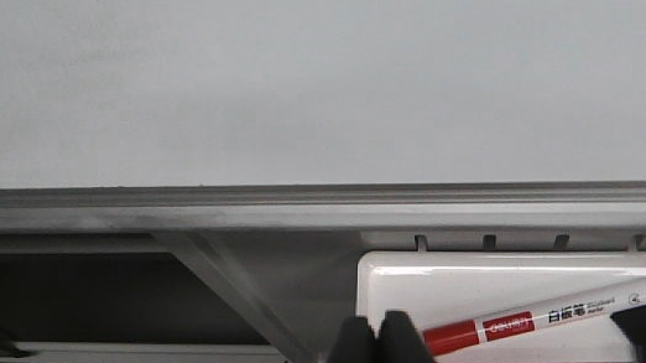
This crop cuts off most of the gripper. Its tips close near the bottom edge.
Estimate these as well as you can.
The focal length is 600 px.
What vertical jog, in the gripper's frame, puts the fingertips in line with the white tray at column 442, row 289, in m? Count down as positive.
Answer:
0.113
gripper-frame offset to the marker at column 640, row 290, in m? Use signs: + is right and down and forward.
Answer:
0.152, 0.102, 0.208
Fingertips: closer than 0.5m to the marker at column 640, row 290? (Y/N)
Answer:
Y
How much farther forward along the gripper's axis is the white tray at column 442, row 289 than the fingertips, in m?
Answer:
0.228
